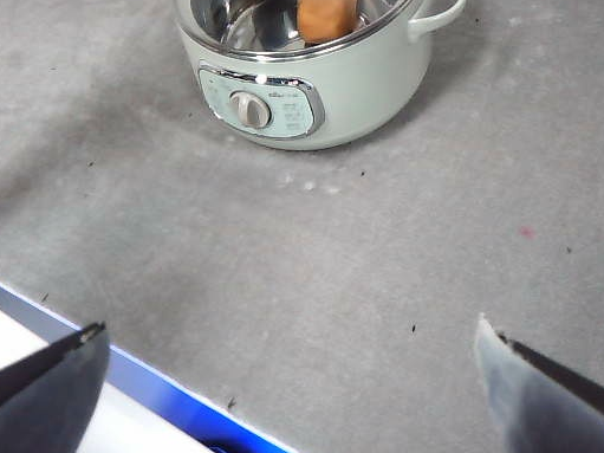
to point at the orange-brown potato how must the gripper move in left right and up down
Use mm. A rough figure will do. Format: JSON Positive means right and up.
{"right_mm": 25, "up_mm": 91}
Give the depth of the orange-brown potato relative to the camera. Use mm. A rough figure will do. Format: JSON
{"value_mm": 508}
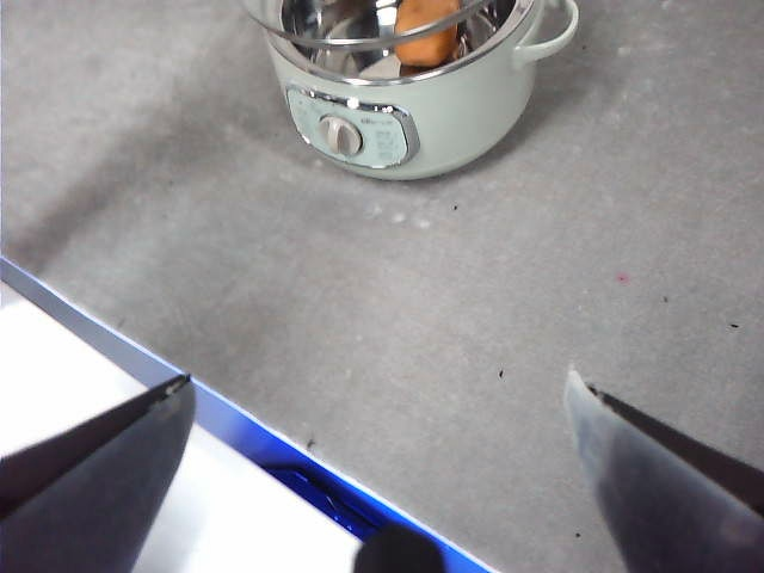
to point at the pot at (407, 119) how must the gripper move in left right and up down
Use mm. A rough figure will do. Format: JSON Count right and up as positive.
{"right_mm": 14, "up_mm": 40}
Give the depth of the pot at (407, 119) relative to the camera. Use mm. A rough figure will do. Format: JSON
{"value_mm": 429}
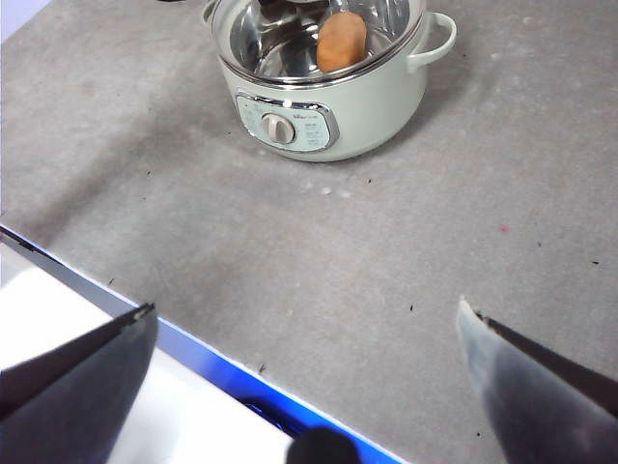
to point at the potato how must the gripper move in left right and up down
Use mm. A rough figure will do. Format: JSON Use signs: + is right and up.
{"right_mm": 31, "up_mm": 94}
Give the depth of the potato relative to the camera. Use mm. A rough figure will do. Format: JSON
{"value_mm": 508}
